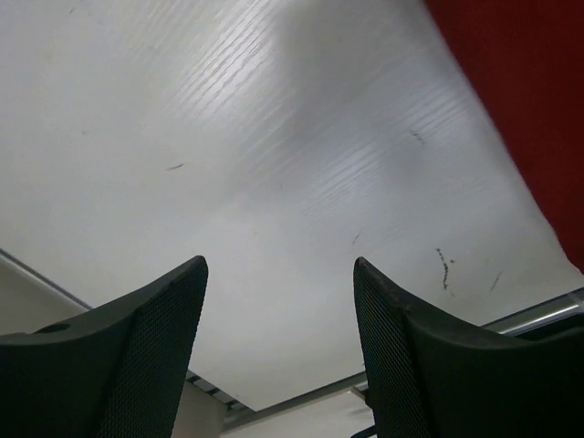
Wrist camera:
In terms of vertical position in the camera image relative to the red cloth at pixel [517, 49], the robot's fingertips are further down.
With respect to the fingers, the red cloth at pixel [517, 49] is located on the right.
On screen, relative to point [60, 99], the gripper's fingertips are lower.
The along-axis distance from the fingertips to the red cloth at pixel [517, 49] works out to 3.4 inches.
